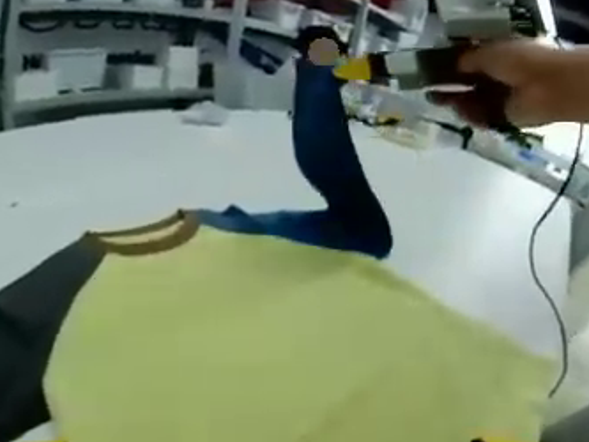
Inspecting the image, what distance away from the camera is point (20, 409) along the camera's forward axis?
0.521 ft

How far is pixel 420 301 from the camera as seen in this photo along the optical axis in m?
0.365

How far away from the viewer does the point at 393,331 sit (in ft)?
1.018

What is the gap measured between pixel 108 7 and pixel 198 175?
5.900 feet

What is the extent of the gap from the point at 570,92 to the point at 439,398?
263 mm

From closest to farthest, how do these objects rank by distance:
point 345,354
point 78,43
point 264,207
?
point 345,354 < point 264,207 < point 78,43

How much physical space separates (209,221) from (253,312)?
0.161 m

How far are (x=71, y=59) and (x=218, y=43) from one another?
1417mm

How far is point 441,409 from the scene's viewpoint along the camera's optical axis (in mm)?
233

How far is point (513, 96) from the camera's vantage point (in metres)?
0.270

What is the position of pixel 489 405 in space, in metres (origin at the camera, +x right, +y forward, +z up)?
(0.156, 0.240, -0.138)

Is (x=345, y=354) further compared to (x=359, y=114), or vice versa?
(x=359, y=114)

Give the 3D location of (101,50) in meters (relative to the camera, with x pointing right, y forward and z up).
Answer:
(-1.173, 1.975, 1.123)

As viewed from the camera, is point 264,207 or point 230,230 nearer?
point 230,230

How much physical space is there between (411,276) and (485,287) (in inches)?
4.39

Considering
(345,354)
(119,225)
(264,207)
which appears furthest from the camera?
(264,207)

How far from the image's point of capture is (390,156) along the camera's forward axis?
3.511 ft

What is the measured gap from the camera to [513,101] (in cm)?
27.2

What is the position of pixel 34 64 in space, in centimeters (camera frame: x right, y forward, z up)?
(-168.9, 192.2, 113.1)

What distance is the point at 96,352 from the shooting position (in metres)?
0.220

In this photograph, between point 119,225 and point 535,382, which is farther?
point 119,225

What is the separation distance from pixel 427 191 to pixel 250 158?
1.255 feet

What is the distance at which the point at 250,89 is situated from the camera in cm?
151.4
